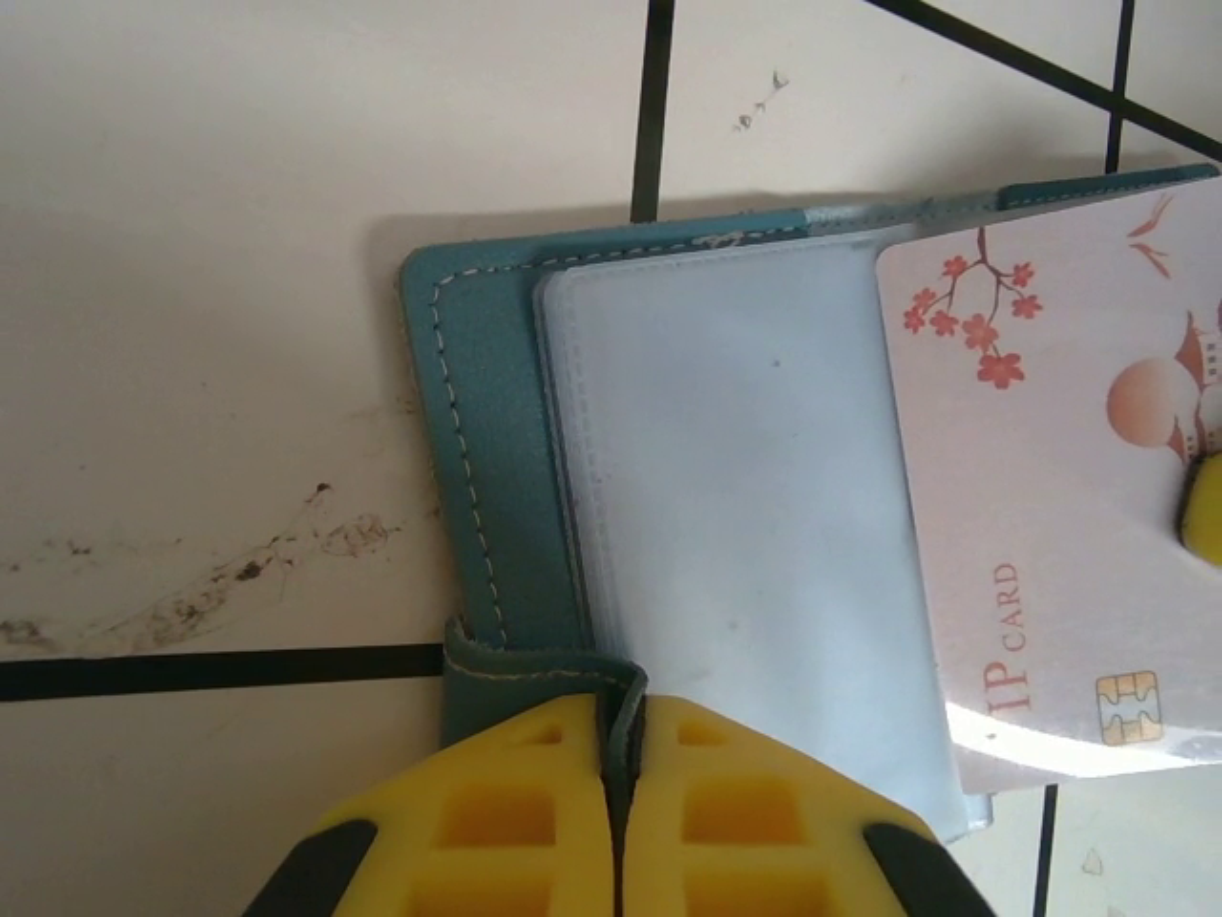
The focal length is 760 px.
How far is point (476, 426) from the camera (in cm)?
8.7
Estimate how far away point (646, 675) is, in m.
0.092
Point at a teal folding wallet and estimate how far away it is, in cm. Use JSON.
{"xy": [520, 650], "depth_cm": 9.0}
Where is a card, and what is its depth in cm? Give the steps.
Position in the image: (1054, 339)
Endpoints: (1047, 215), (1126, 771)
Size in pixels = √((1126 − 1047)² + (771 − 215)²) = 562 px
True size ≈ 8.7 cm
Depth = focal length × true size / size in pixels = 760 × 8.7 / 562 = 11.8 cm
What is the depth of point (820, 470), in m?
0.102
